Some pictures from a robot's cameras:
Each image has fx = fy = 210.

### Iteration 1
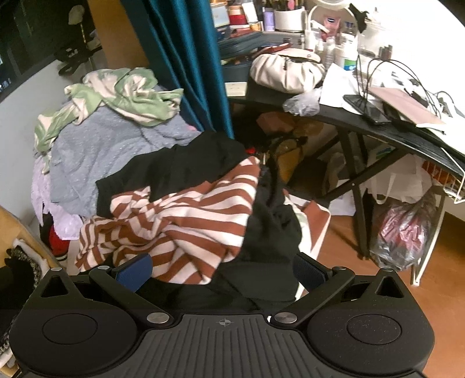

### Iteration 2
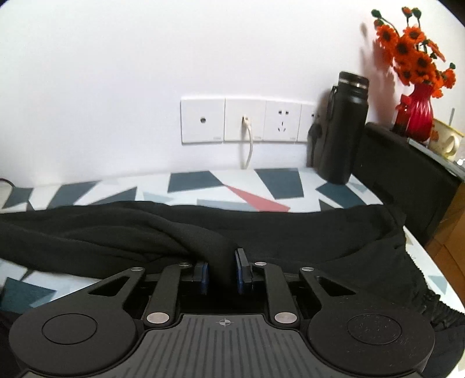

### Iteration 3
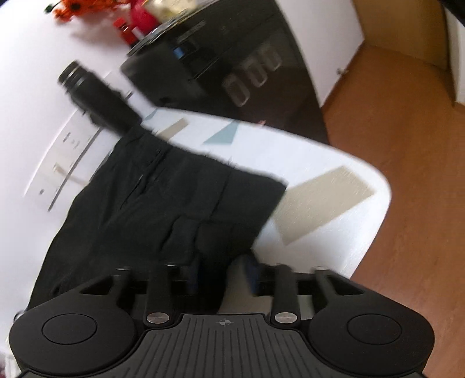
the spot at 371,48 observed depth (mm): 1180
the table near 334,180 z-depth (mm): 164
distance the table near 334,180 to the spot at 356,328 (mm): 141
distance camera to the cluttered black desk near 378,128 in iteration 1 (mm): 431
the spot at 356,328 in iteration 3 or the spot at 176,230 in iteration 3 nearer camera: spot at 356,328 in iteration 3
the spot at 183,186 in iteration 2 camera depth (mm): 409
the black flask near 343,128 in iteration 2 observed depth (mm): 383
